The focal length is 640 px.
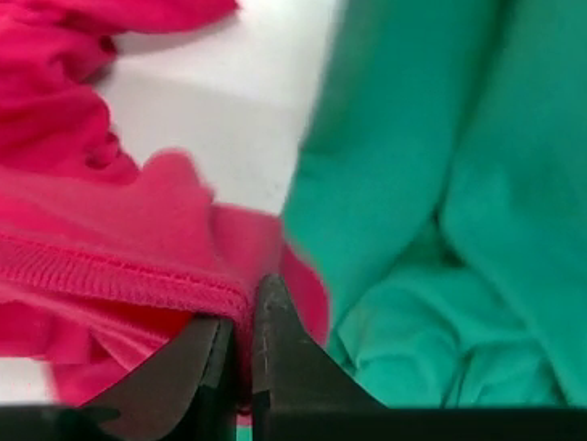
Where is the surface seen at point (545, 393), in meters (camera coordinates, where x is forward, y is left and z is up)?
(0.291, -0.114, -0.078)

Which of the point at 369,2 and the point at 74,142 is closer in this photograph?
the point at 369,2

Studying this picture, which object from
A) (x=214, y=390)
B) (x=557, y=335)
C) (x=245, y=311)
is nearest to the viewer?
(x=214, y=390)

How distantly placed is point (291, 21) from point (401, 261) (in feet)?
0.54

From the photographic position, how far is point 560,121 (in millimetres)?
246

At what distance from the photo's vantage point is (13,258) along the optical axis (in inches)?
5.34

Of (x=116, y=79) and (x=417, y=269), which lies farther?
(x=116, y=79)

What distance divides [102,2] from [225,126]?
0.320 ft

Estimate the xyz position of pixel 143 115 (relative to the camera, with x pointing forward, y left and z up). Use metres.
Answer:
(0.381, 0.091, 0.064)

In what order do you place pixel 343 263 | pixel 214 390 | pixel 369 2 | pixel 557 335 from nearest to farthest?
pixel 214 390
pixel 369 2
pixel 557 335
pixel 343 263

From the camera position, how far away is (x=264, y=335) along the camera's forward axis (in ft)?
0.34

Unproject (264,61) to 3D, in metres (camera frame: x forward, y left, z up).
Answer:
(0.383, 0.018, 0.096)

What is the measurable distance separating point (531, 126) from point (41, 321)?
9.86 inches

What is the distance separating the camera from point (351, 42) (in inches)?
10.56

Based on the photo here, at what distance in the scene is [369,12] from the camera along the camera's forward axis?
9.76 inches

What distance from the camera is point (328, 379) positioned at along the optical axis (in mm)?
86

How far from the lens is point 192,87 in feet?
1.26

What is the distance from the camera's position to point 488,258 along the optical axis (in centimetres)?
30.4

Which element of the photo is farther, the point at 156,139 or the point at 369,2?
the point at 156,139

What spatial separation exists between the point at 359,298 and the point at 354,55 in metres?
0.13

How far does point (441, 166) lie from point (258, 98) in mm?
117

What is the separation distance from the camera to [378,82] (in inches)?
11.28

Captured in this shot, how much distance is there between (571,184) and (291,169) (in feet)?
0.51
